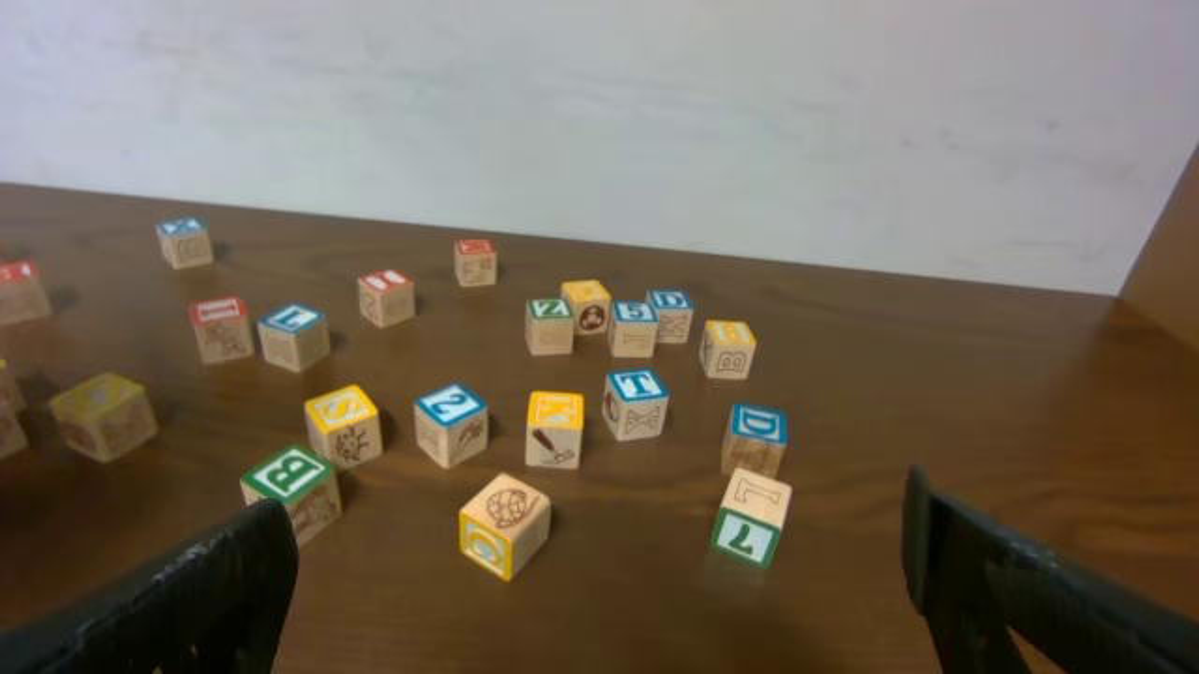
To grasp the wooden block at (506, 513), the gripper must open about 3.7 centimetres.
